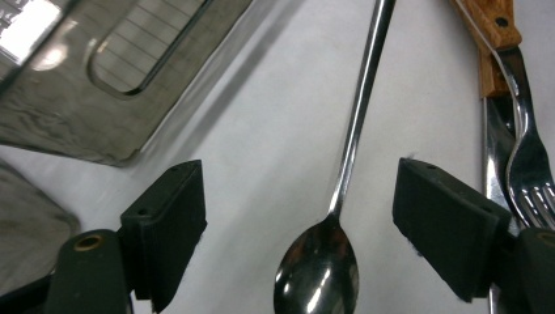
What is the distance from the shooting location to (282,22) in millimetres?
157

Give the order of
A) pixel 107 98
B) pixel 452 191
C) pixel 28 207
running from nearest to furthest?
pixel 452 191, pixel 107 98, pixel 28 207

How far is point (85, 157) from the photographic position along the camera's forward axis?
12.0 cm

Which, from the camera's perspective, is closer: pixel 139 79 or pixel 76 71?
pixel 76 71

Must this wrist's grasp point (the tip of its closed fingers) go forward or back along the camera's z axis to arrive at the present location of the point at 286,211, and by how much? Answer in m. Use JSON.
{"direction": "forward", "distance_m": 0.025}

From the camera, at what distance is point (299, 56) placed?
15.3cm

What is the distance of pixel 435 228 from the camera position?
79 millimetres

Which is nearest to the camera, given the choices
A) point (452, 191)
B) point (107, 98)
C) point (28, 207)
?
point (452, 191)

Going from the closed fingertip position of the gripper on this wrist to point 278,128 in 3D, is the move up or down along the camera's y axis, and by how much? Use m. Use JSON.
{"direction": "up", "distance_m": 0.022}

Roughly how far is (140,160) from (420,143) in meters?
0.143

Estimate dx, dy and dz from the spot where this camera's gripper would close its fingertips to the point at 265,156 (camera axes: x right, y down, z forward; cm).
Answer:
(-1.6, -0.8, 3.1)

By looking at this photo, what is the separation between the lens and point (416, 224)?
8.7cm

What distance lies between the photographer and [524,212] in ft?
0.408

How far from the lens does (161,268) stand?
0.067 meters

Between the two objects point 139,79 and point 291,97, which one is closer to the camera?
point 139,79

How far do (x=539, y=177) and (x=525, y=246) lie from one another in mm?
95

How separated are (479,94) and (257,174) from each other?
0.388 feet

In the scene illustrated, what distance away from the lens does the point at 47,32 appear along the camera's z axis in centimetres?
7.8

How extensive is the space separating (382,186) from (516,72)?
7.5 centimetres

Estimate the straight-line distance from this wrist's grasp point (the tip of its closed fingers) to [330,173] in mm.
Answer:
31

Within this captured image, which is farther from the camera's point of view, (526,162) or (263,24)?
(263,24)

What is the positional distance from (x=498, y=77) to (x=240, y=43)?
0.128 m

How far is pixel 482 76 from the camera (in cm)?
13.7

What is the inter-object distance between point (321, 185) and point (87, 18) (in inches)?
4.36

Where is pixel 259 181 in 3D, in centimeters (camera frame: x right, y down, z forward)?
(-0.9, 1.2, 14.3)

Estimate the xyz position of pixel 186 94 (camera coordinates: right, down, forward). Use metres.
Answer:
(-0.049, -0.034, 0.154)

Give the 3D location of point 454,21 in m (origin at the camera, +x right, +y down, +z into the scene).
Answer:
(0.094, -0.072, 0.149)
